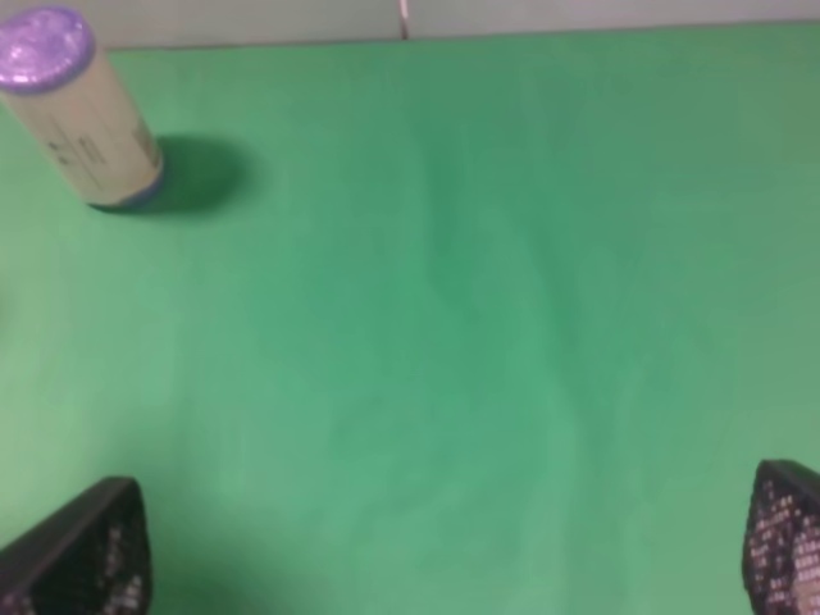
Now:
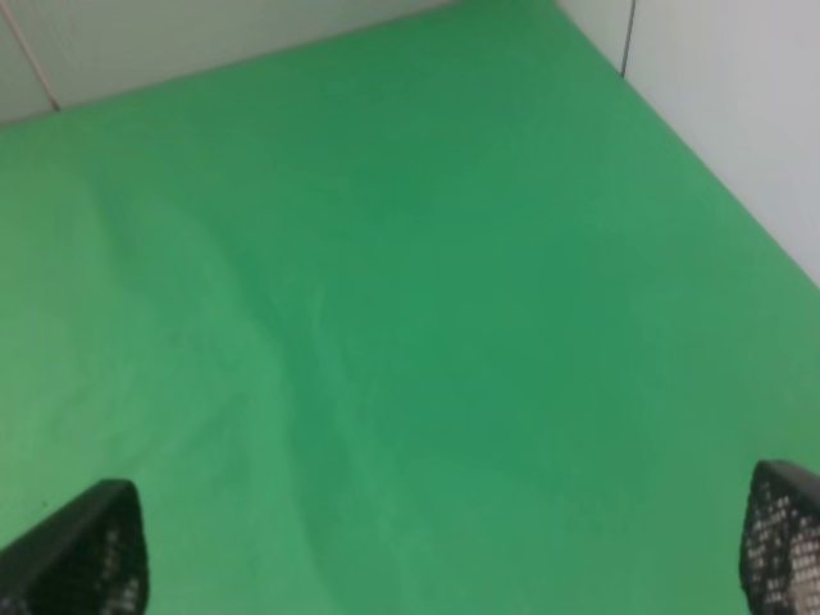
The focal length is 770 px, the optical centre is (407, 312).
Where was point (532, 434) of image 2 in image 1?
out of view
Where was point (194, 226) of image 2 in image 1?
[525, 232]
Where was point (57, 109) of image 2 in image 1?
[405, 36]
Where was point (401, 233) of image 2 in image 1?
[763, 324]
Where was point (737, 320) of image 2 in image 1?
out of view
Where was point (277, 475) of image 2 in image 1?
[561, 584]
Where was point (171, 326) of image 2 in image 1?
[481, 353]
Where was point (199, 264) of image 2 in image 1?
[522, 285]
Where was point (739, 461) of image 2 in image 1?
out of view
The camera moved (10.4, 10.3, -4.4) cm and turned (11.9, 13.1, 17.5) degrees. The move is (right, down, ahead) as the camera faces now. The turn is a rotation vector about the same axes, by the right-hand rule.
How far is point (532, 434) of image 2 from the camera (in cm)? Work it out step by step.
Same point in image 1: out of view, so can't triangulate
Estimated depth ≈ 39.0 cm
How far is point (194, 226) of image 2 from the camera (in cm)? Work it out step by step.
Same point in image 1: (525, 232)
Lens distortion: small
Without the rotation = (525, 232) rotated by (-11.9, -13.1, -17.5) degrees = (345, 386)
Disparity in y = 386 - 226 = 160 px
Pixels from centre = 386 - 312 = 74 px
Depth = (focal length · move down - pixels from centre · move ahead) / disparity = (770 · 10.3 - 74 · (-4.4)) / 160 = (7931 - (-325.6)) / 160 = 8256.6 / 160 = 51.6 cm
